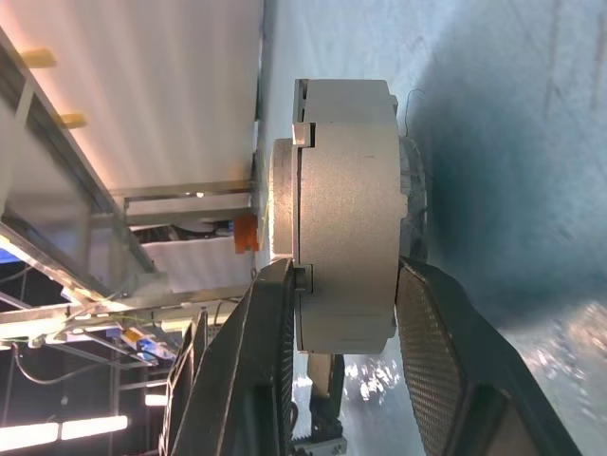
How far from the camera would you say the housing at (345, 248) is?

3.6in.

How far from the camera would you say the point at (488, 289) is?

4.3in.

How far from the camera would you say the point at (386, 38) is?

6.3in.

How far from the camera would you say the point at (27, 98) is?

24.2in.

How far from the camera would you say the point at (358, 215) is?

3.6in.

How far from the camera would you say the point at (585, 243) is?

3.1in.

